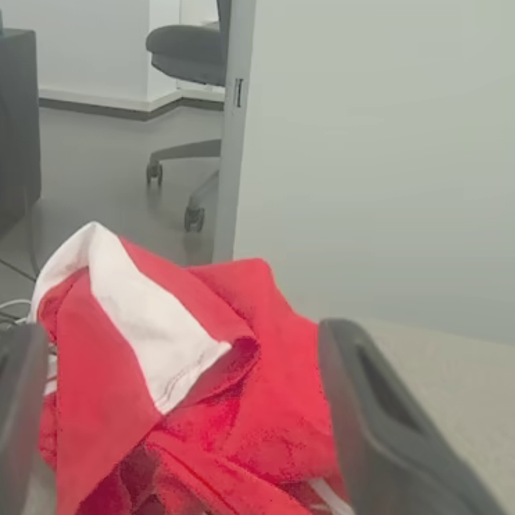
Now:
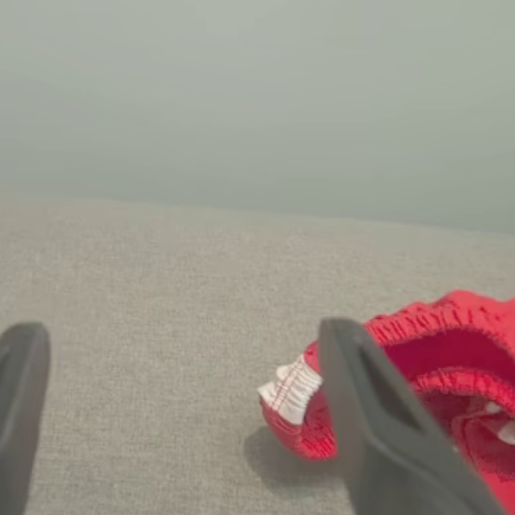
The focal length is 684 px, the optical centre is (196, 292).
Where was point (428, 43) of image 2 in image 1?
out of view
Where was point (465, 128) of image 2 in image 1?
out of view
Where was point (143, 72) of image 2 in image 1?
[485, 210]
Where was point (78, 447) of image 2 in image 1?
out of view
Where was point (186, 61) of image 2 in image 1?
out of view
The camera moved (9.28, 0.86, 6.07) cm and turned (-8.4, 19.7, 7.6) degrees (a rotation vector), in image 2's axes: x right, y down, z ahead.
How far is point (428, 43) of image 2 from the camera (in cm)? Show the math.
Same point in image 1: out of view, so can't triangulate
Depth by eye ≈ 76.2 cm
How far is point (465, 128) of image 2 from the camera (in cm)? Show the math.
Same point in image 1: out of view, so can't triangulate
Depth by eye ≈ 81.5 cm
